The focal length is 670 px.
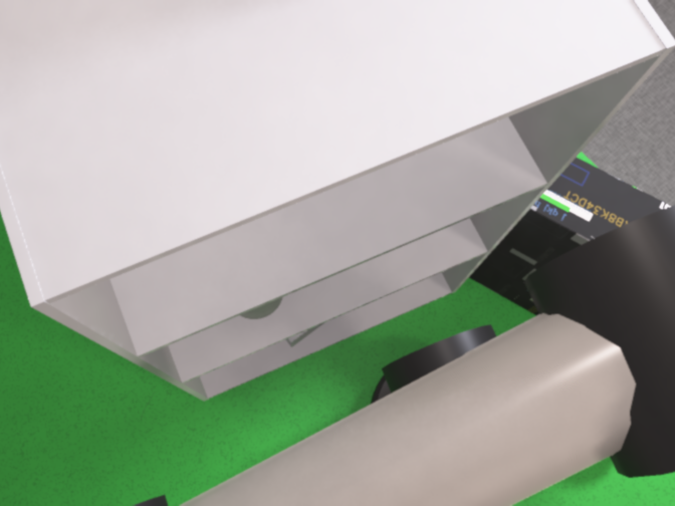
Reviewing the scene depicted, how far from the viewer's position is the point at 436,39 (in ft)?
0.958

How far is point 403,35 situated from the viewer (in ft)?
0.957

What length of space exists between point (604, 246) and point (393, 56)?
133 millimetres

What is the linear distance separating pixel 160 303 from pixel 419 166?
0.186 meters

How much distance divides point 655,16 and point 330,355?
1.553 feet

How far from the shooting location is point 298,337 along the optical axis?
26.36 inches

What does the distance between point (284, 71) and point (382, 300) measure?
45.2cm

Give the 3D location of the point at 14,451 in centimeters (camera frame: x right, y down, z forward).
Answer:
(-32.5, 20.0, 65.4)

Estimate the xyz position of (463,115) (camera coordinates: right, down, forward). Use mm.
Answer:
(52, -57, 281)

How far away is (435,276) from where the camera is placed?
722 mm

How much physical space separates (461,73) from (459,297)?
45.9 centimetres

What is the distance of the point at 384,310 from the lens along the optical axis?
70.9 cm

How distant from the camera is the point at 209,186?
26.7 centimetres

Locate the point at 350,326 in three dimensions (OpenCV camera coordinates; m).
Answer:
(0.013, 0.078, 0.702)

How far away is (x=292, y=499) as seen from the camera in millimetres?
329

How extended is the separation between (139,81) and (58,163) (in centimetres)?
4.8

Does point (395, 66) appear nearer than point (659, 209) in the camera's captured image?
Yes

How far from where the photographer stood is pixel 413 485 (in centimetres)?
31.9

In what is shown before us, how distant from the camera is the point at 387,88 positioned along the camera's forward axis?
284 mm
